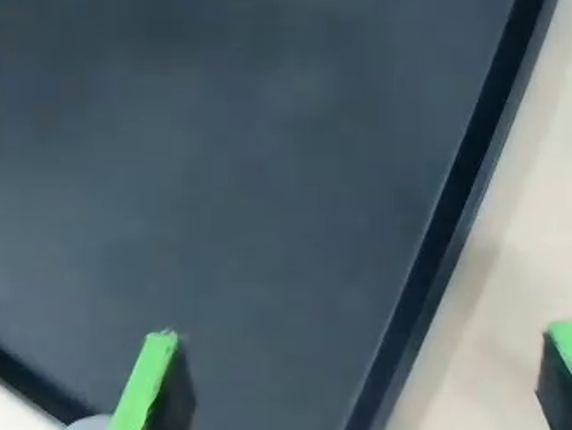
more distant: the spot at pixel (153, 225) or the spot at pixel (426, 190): The spot at pixel (153, 225)
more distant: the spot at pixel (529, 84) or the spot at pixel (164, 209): The spot at pixel (164, 209)
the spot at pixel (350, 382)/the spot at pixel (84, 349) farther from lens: The spot at pixel (84, 349)
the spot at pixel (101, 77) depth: 25.9 centimeters
